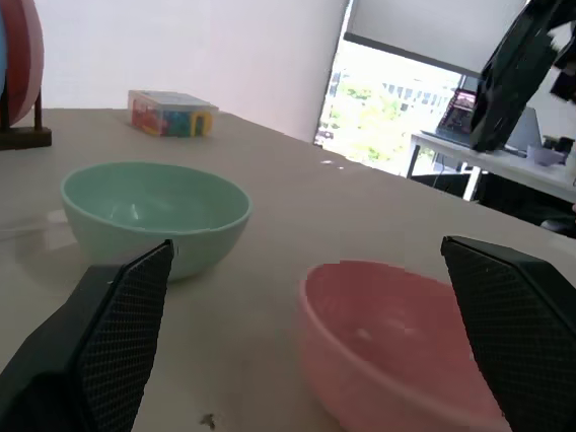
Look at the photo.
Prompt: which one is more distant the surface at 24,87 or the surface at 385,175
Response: the surface at 385,175

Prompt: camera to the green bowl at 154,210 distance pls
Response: 0.362 m

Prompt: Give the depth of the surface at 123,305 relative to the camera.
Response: 0.071 m

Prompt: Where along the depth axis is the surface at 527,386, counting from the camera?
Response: 0.072 m

